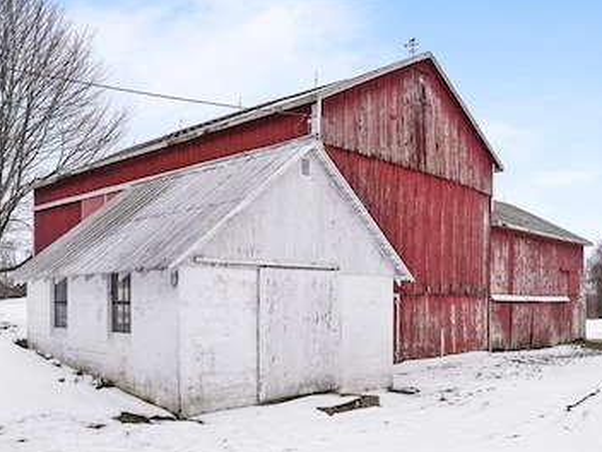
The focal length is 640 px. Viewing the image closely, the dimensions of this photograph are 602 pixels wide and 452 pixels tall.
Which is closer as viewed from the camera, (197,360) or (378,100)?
(197,360)

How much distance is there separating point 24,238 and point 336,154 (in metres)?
19.2

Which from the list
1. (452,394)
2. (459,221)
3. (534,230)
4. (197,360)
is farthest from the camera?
(534,230)

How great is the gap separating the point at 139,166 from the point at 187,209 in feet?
26.1

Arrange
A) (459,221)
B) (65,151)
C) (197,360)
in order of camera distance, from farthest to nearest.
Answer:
(65,151), (459,221), (197,360)

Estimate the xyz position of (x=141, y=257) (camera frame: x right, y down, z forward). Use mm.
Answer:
(-2343, 482, 9833)

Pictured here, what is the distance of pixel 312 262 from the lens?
1075 centimetres

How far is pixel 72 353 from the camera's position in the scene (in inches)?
460

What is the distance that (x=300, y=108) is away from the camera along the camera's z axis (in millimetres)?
14434

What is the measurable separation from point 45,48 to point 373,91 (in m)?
17.0

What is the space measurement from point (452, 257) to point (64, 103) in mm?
18231

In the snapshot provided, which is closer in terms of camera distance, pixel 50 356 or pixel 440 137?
pixel 50 356

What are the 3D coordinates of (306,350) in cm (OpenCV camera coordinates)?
(11, 205, 1049)

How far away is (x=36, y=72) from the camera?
2702 cm

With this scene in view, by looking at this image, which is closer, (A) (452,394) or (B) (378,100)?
(A) (452,394)

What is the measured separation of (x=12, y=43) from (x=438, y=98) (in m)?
17.6

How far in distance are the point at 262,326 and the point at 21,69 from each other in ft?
68.8

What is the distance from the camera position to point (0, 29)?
85.9ft

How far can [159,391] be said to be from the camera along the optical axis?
31.1ft

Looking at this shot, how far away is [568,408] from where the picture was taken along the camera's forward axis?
9.39m

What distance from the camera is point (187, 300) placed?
30.1ft

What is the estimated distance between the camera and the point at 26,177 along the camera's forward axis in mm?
27539

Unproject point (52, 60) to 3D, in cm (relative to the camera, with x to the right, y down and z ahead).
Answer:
(-993, -663, 2751)
